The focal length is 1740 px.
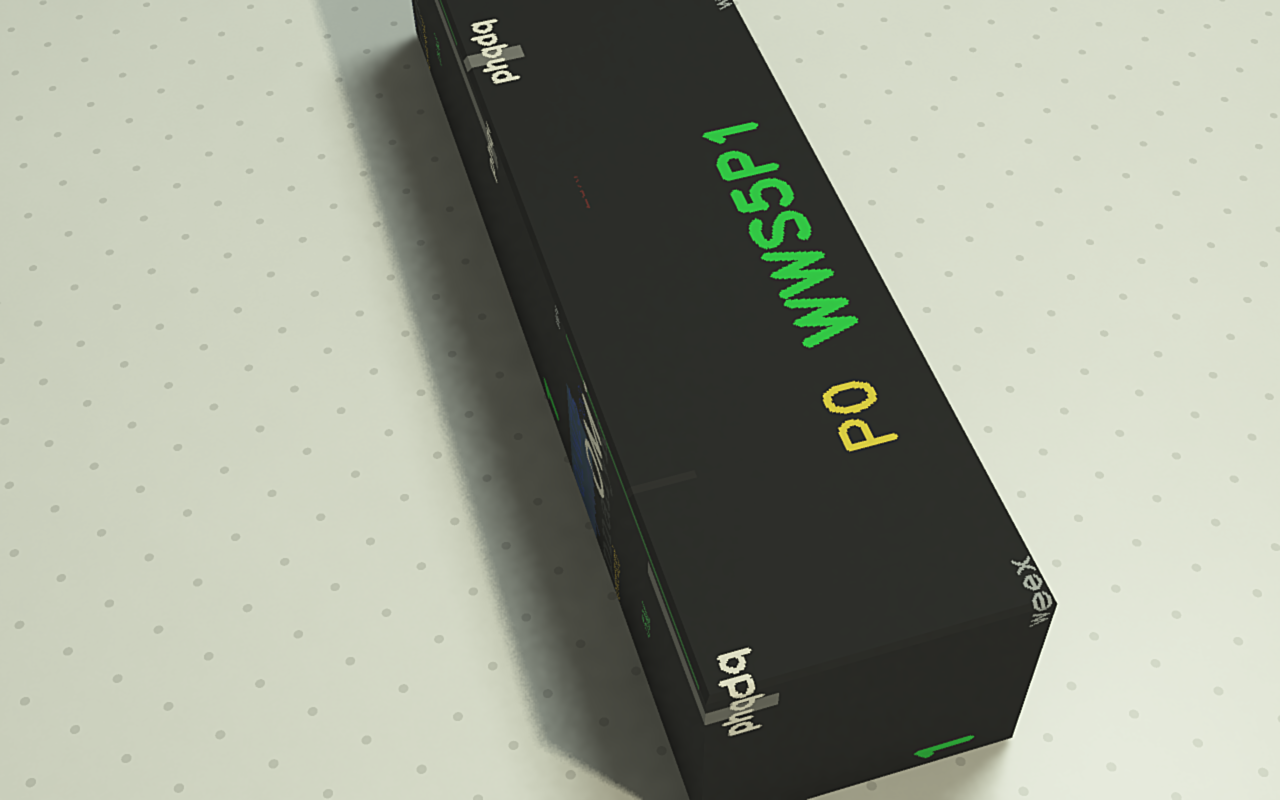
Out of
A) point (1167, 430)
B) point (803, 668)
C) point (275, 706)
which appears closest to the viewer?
point (803, 668)

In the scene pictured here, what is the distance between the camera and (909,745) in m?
0.254

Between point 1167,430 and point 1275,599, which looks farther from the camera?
point 1167,430

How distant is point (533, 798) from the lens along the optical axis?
25.9 cm

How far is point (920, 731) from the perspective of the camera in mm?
251

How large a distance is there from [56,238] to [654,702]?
151 millimetres

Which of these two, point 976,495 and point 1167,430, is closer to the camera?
point 976,495

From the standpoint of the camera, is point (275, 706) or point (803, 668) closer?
point (803, 668)

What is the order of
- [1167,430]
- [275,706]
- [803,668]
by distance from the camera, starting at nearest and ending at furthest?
[803,668], [275,706], [1167,430]

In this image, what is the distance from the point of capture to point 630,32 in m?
0.304

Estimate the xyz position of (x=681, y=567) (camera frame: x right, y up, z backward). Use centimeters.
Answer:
(0.6, -2.3, -23.6)

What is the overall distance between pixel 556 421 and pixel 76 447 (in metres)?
0.083

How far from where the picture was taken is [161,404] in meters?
0.306

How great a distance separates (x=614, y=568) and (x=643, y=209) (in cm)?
5.7

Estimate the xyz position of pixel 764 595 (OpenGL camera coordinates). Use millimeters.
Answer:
(17, -26, -233)

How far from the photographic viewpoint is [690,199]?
27.9 cm

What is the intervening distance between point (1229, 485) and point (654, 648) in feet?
0.350

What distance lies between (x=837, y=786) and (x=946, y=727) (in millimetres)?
19

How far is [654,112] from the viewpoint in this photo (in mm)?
292

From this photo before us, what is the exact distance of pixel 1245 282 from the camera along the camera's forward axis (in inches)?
12.62

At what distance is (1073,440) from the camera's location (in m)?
0.299

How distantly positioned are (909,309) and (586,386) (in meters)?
0.085

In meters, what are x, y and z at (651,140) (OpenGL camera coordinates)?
(0.002, 0.043, -0.288)
